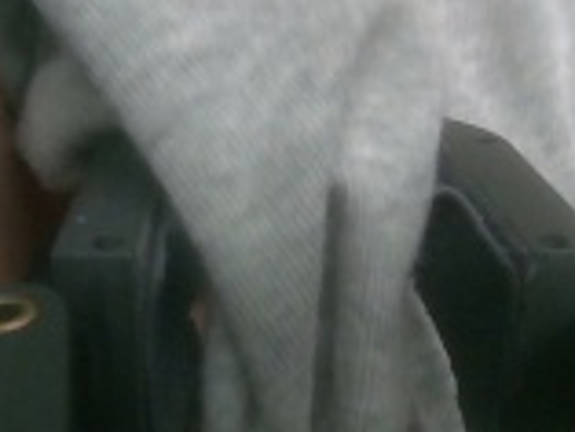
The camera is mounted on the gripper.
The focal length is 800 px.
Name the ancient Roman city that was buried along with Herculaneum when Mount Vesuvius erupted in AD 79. Pompeii
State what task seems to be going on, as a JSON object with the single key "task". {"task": "handling a piece of grey cloth with a gripper"}
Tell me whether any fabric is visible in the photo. Yes, there is fabric in the photo.
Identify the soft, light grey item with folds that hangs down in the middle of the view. It is a piece of grey knit cloth, possibly a garment.
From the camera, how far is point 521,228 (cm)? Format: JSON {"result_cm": 7.7}
